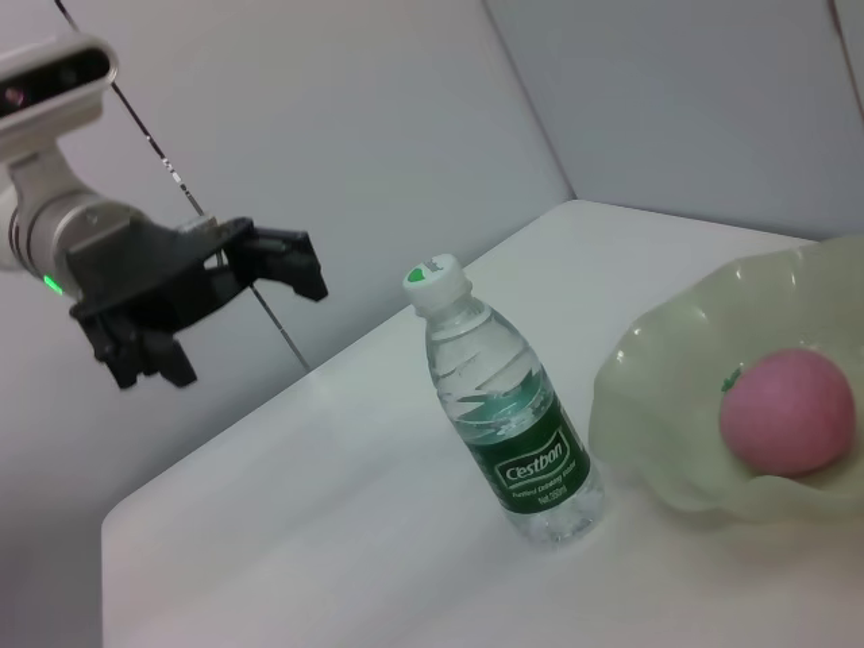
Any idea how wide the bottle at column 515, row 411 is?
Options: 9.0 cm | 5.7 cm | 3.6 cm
5.7 cm
